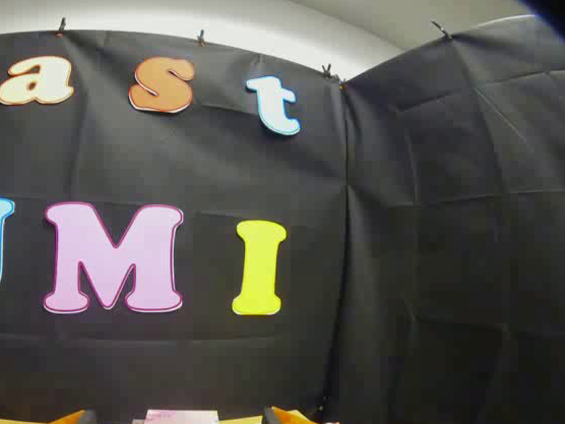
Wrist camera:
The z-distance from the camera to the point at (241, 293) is 90 cm.
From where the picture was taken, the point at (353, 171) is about 121 cm away.
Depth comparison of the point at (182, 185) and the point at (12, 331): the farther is the point at (182, 185).
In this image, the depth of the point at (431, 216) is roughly 95 cm.
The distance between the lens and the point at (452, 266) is 86 cm.
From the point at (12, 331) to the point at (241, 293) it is 63 cm.
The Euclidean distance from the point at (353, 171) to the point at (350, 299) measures 51 cm.
